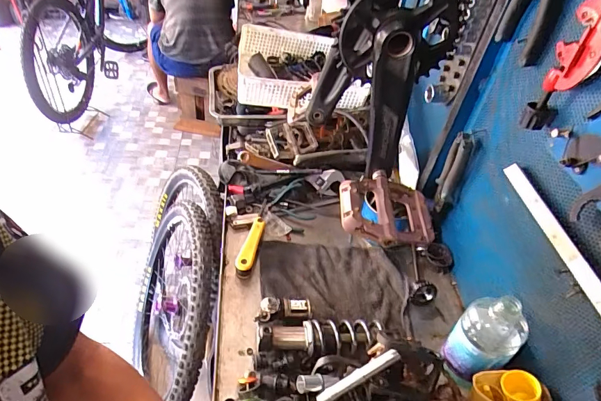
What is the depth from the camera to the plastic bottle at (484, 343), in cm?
54.8
